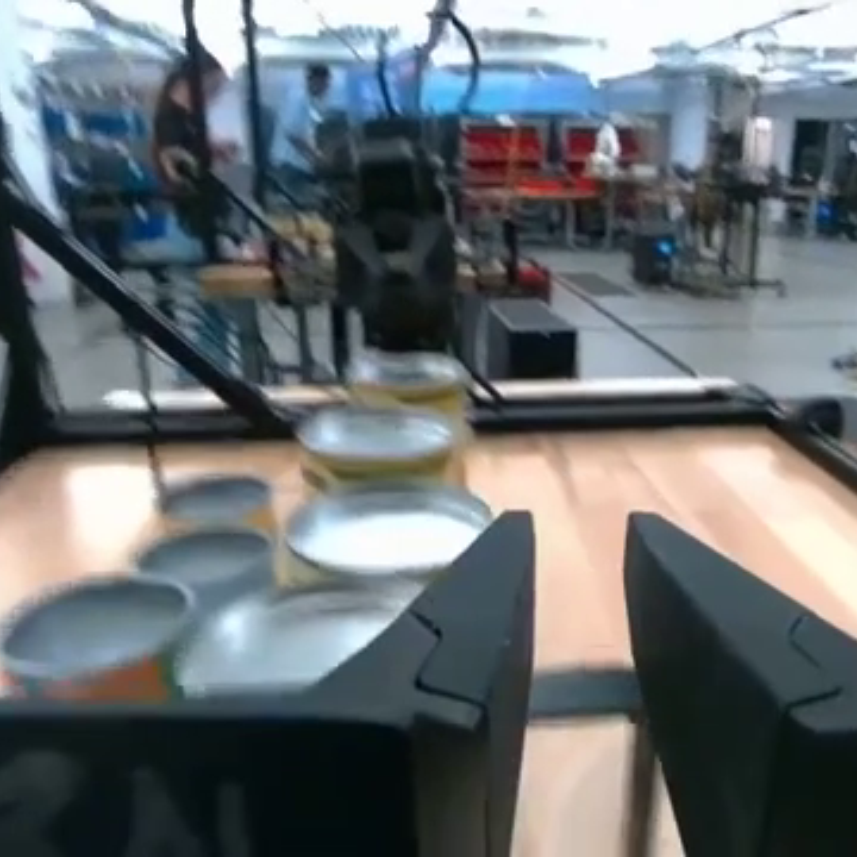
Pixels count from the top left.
1. how far to the shiny lid at (x=348, y=432) from the fingertips
Tell me briefly.
roughly 9.5 inches
2. How much do the fingers need to go left or right to get in line with the can at (x=89, y=641)? Tell me briefly.
6.2 inches to the left, approximately.
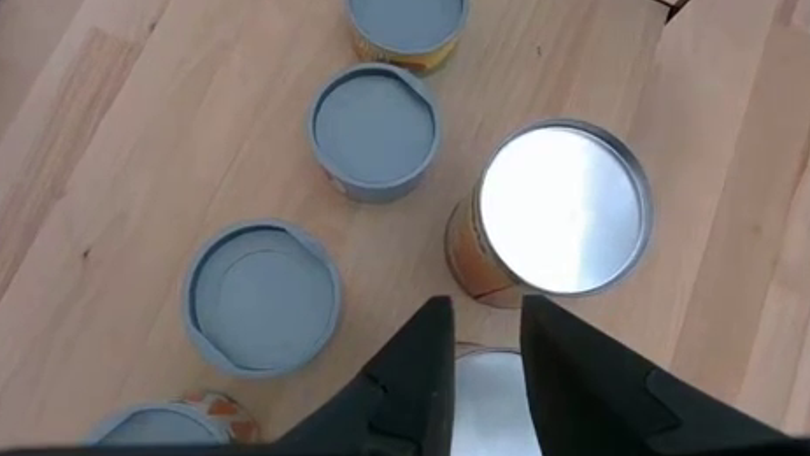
3. how far to the can at (x=547, y=234) from the fingertips
Tell me briefly.
roughly 4.1 inches
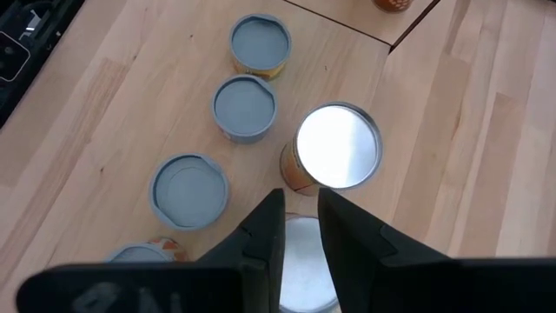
4. how far to the can at (x=331, y=156) from the fingertips
Tell me briefly.
roughly 4.2 inches
